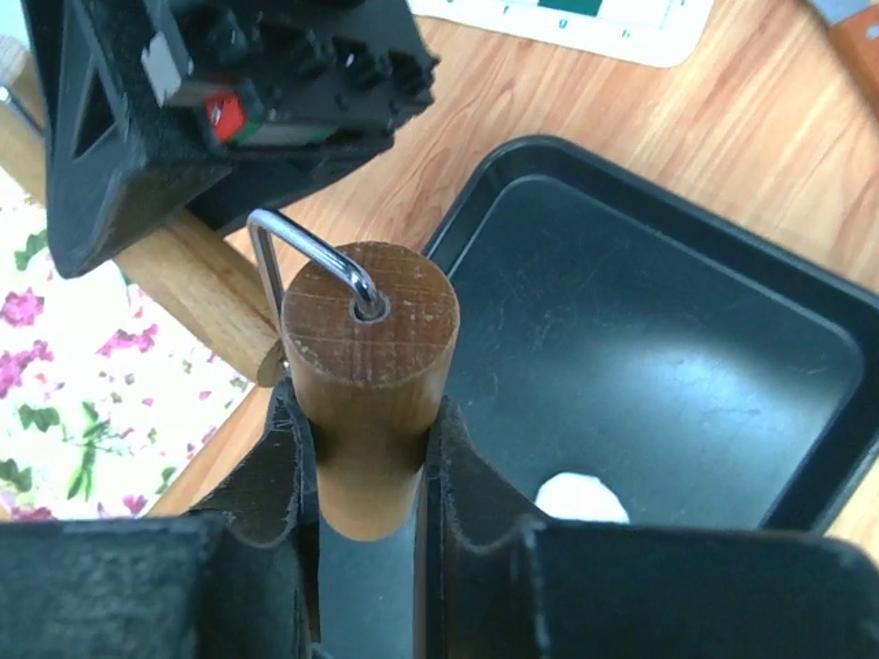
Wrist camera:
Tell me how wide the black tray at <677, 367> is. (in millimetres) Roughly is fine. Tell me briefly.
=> It's about 149 mm across.
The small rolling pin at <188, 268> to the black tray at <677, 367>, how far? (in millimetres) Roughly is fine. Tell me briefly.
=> 268 mm or so.
